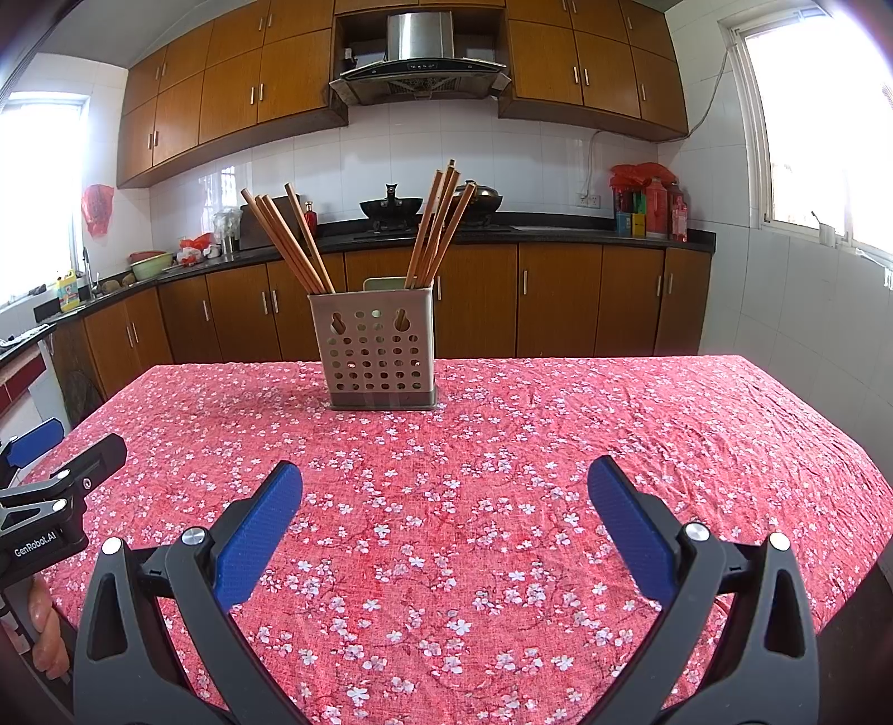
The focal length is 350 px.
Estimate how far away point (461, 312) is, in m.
1.536
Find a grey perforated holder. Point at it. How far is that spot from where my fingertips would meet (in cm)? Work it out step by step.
Where the fingertips would meet: at (449, 457), depth ≈ 12.9 cm
Grey perforated holder: at (377, 333), depth ≈ 36.1 cm
Forward = object depth - fingertip depth = 36.1 - 12.9 = 23.2 cm
Right of the fingertips ≈ -7.5 cm
Down from the fingertips ≈ -6.7 cm
Straight-line distance = √(forward² + right² + down²) = √(23.2² + (-7.5)² + (-6.7)²) = 25.3 cm
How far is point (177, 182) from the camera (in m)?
1.628
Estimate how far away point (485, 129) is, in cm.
168.0
